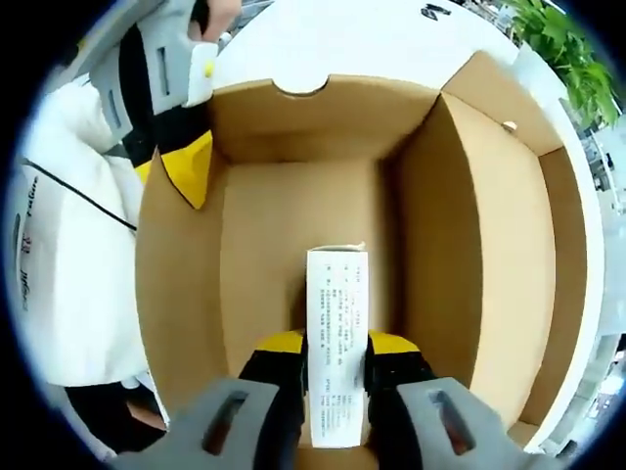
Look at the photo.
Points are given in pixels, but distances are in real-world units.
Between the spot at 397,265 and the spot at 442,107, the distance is 12 centimetres.
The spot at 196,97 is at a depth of 6 centimetres.
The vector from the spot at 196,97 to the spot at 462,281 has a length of 15 centimetres.
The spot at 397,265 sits 16 centimetres from the camera.
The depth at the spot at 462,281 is 8 centimetres.
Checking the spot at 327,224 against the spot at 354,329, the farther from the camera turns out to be the spot at 327,224.
